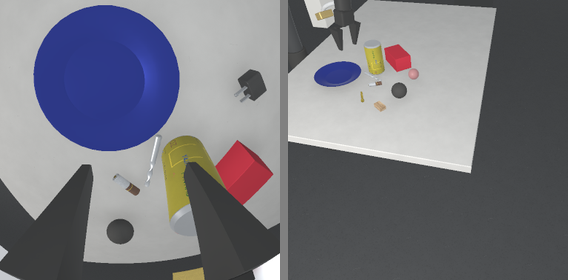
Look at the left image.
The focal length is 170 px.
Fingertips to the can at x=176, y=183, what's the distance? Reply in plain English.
Straight-line range from the fingertips to the can at x=176, y=183: 6.9 cm.
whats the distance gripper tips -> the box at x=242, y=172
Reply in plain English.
The Euclidean distance from the gripper fingertips to the box at x=242, y=172 is 16.9 cm.
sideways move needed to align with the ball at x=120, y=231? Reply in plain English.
The lateral offset of the ball at x=120, y=231 from the gripper fingertips is 1.5 cm to the left.
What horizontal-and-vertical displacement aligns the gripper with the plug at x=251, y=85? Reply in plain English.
To line the gripper up with the plug at x=251, y=85, it should move 14.6 cm to the right and 4.6 cm up.
